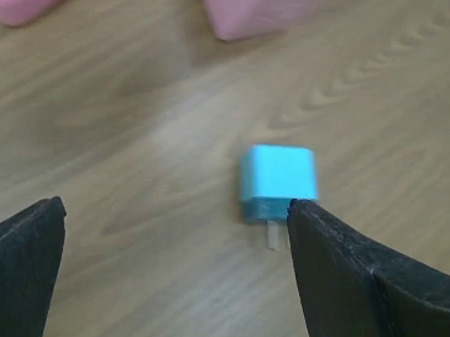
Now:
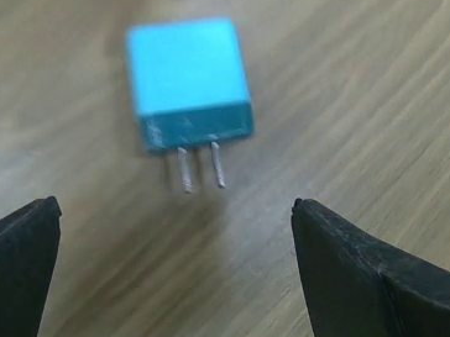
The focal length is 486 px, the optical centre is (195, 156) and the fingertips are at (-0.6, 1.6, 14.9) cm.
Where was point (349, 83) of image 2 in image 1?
[367, 197]
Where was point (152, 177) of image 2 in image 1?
[244, 236]
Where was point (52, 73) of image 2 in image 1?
[193, 162]
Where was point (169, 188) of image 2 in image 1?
[253, 245]
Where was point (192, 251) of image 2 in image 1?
[265, 288]
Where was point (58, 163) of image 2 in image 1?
[188, 219]
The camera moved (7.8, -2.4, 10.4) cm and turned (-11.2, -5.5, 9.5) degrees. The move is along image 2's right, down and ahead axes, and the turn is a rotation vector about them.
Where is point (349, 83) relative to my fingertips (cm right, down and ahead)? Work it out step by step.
Match in image 1: (367, 197)
Lens distortion: small
Without the rotation = (367, 197) rotated by (11.2, 5.5, -9.5) degrees = (420, 67)
Disparity in x = 420 − 349 = 71 px
Pixels from centre = 420 − 195 = 225 px
Depth = (focal length × move right − pixels from centre × move ahead) ÷ disparity = (486 × 7.8 − 225 × 10.4) ÷ 71 = (3790.8 − 2340) ÷ 71 = 1450.8 ÷ 71 = 20.4 cm
Right of the camera = (x − centre x) × depth ÷ focal length = (349 − 195) × 20.4 ÷ 486 = 6.5 cm
Down from the camera = (y − centre y) × depth ÷ focal length = (83 − 156) × 20.4 ÷ 486 = -3.1 cm
From the fingertips = (right, down, depth) − fingertips = (6.5, -3.1, 20.4) − (-0.6, 1.6, 14.9) = (7.1, -4.7, 5.5) cm
If I closed now, would that point be between the fingertips? no
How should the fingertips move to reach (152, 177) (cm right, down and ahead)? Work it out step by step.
Match in image 1: (244, 236)
Lens distortion: small
Without the rotation = (244, 236) rotated by (11.2, 5.5, -9.5) degrees = (296, 128)
Disparity in x = 296 − 152 = 144 px
Pixels from centre = 296 − 195 = 101 px
Depth = (focal length × move right − pixels from centre × move ahead) ÷ disparity = (486 × 7.8 − 101 × 10.4) ÷ 144 = (3790.8 − 1050.4) ÷ 144 = 2740.4 ÷ 144 = 19.0 cm
Right of the camera = (x − centre x) × depth ÷ focal length = (152 − 195) × 19.0 ÷ 486 = -1.7 cm
Down from the camera = (y − centre y) × depth ÷ focal length = (177 − 156) × 19.0 ÷ 486 = 0.8 cm
From the fingertips = (right, down, depth) − fingertips = (-1.7, 0.8, 19.0) − (-0.6, 1.6, 14.9) = (-1.1, -0.8, 4.1) cm
If I closed now, would that point be between the fingertips? no
